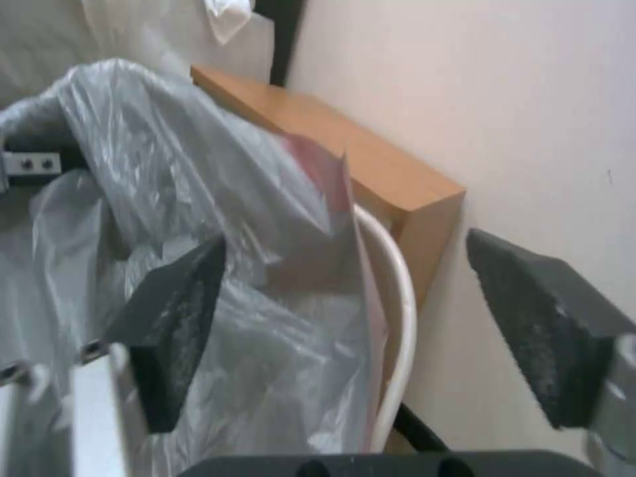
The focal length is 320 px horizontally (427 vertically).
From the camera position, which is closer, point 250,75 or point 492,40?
point 492,40

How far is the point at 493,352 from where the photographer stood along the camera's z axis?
24.86 inches

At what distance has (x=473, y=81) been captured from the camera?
58.1cm

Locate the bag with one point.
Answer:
(199, 171)

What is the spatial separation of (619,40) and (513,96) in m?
0.137

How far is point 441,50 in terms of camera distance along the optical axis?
1.980ft

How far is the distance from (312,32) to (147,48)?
1.246ft

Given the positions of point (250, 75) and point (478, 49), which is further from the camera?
point (250, 75)

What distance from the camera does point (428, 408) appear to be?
72.9 cm

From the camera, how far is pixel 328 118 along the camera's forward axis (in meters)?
0.637

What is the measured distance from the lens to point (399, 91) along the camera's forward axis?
0.662m

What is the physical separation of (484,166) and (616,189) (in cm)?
18.8

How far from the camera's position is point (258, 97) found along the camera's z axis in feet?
1.725

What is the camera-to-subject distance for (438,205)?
464 millimetres

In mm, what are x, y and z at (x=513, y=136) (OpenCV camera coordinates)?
(341, -134, 559)

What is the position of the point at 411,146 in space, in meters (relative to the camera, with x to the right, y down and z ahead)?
(0.192, -0.142, 0.665)

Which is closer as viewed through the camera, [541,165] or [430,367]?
[541,165]

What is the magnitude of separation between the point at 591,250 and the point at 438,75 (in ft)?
1.129
